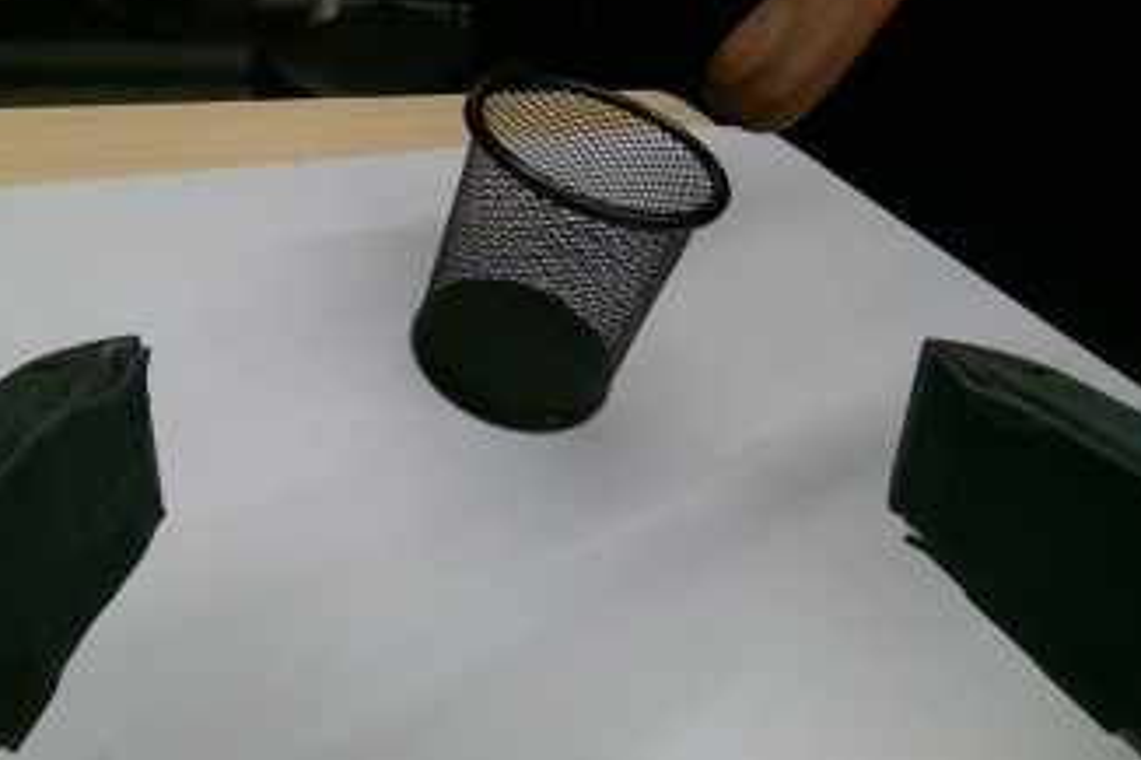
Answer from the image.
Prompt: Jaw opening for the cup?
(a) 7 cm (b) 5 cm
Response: (a)

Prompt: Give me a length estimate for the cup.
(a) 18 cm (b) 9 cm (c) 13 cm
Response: (c)

